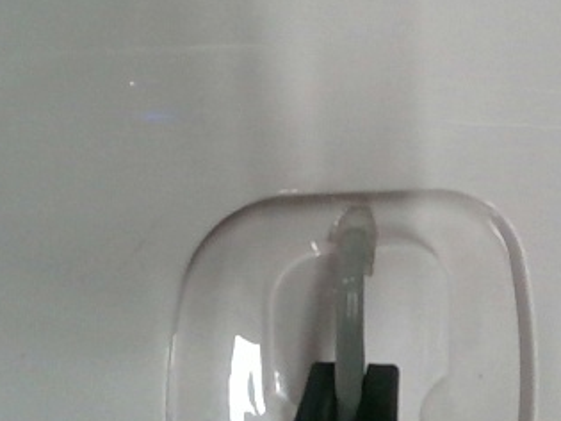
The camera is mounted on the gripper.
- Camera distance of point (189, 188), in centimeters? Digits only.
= 18.9
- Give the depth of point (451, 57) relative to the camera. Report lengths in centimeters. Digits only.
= 18.7
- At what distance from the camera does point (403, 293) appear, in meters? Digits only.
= 0.204
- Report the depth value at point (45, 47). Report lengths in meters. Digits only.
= 0.178
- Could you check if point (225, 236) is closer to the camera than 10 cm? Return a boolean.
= False
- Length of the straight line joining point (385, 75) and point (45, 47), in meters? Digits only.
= 0.086
